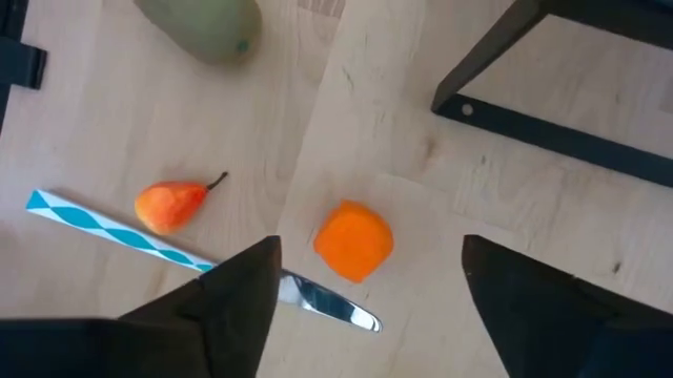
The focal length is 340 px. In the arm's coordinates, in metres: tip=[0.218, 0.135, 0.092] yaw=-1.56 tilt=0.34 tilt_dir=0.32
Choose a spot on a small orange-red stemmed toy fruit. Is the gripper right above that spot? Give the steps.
Small orange-red stemmed toy fruit: at (169, 203)
Where the gripper would land: (372, 221)
Gap right in the image ≈ -0.112 m
Gap up in the image ≈ 0.009 m
Image right, in the arm's axes = (cos(yaw), sin(yaw)) = (cos(-1.56), sin(-1.56)) = (0.011, -1.000)
Image up, in the arm's axes = (-sin(yaw), cos(yaw)) = (1.000, 0.011)
Move = gap right * image right + gap up * image up = -0.112 * (0.011, -1.000) + 0.009 * (1.000, 0.011) = (0.008, 0.112) m
Target = tip + move = (0.218, 0.135) + (0.008, 0.112) = (0.226, 0.247) m
Distance to move = sqrt(0.008^2 + 0.112^2) = 0.112 m
Lined up (within 0.02 m)? 0.112 >= 0.02, so no
